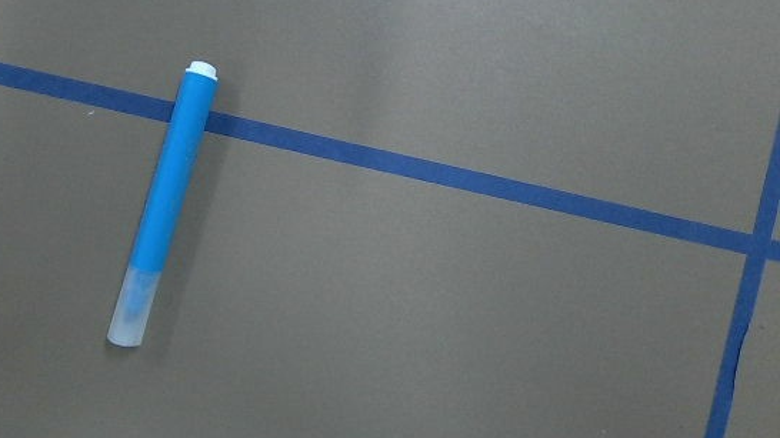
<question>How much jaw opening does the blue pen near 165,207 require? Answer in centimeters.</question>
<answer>1.6 centimeters</answer>
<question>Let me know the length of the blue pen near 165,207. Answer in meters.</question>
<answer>0.134 meters</answer>
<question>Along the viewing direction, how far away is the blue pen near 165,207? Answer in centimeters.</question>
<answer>29.8 centimeters</answer>
